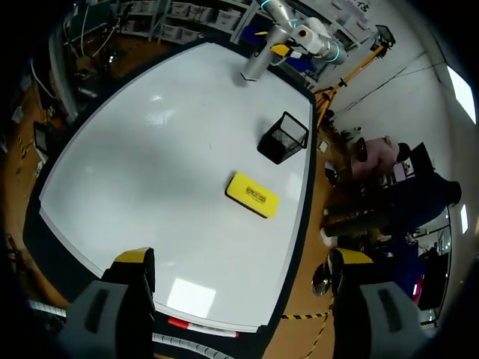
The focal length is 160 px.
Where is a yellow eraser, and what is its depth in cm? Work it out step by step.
Location: (243, 190)
Endpoints: (230, 182), (276, 209)
Span in pixels = √((276 - 230)² + (209 - 182)²) = 53 px
Actual span ≈ 10.9 cm
Depth = focal length × actual span / span in pixels = 160 × 10.9 / 53 = 32.9 cm
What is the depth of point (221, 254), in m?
0.27
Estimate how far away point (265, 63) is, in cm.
32.5
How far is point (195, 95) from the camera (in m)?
0.36
